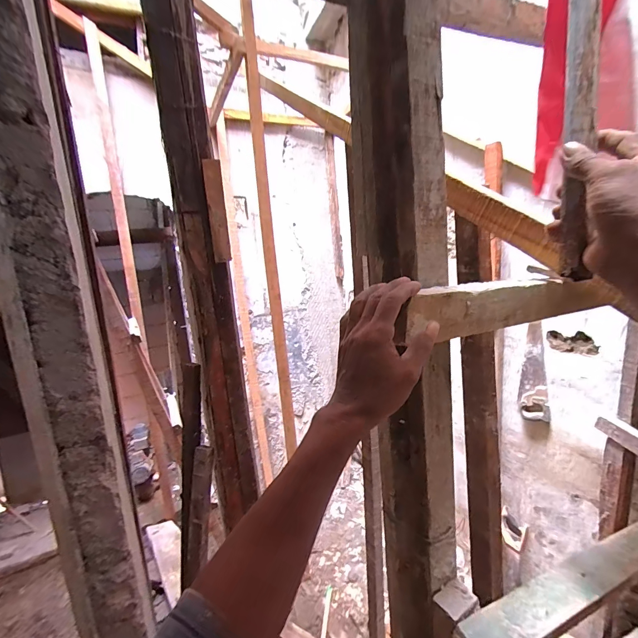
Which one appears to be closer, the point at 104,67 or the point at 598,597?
the point at 598,597

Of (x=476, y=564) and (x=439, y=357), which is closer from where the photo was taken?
(x=439, y=357)

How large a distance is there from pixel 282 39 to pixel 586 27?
7.584 ft

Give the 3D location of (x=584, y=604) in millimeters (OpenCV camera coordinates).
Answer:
(398, 429, 490)

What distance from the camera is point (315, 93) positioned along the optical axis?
7.075 feet

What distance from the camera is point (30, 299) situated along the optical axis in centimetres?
72.5

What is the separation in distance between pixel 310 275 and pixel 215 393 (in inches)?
57.45

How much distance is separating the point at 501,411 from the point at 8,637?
2709 mm

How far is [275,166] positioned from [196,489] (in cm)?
184.9

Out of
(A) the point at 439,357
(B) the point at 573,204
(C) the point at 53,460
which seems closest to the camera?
(B) the point at 573,204

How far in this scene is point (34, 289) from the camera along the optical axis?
713mm

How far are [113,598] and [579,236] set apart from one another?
119.7cm

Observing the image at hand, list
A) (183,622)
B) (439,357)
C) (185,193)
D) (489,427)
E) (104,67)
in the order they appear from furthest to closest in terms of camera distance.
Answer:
(104,67)
(185,193)
(489,427)
(439,357)
(183,622)

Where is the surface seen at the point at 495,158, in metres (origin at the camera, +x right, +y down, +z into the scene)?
(0.669, -0.608, 1.236)

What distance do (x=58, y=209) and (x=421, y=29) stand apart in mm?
748

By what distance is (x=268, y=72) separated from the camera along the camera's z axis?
1.975 m

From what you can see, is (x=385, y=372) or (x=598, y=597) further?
(x=598, y=597)

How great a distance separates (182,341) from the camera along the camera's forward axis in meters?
2.740

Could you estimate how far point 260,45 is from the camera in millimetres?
1437

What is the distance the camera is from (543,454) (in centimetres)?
133.2

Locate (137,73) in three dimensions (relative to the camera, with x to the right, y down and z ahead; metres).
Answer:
(-0.954, -1.287, 1.714)

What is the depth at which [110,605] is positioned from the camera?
812 millimetres

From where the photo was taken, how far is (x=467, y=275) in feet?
2.197
